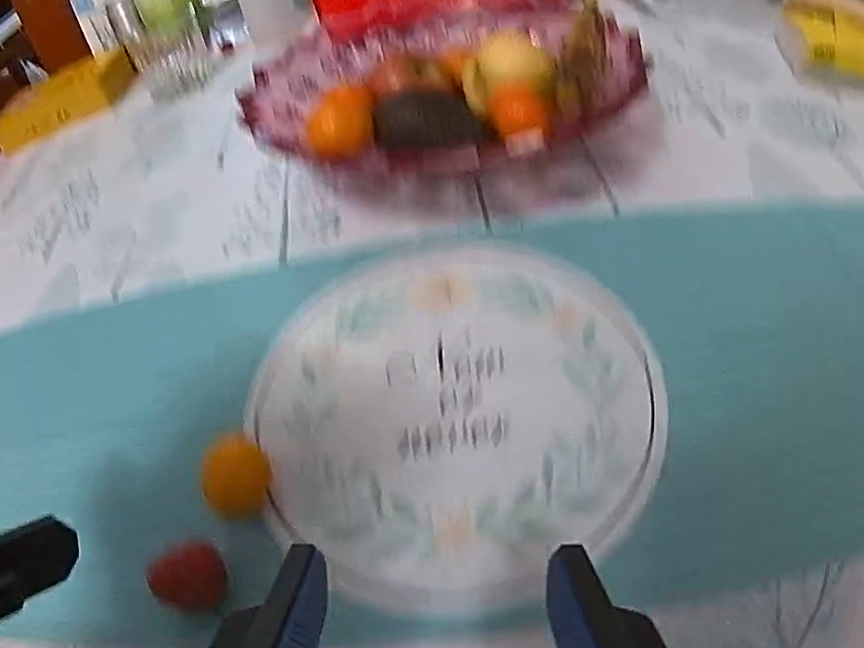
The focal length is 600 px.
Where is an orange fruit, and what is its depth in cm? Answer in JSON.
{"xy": [235, 469], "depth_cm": 24.9}
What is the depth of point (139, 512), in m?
0.27
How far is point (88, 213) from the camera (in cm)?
43.5
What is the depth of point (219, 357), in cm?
31.9
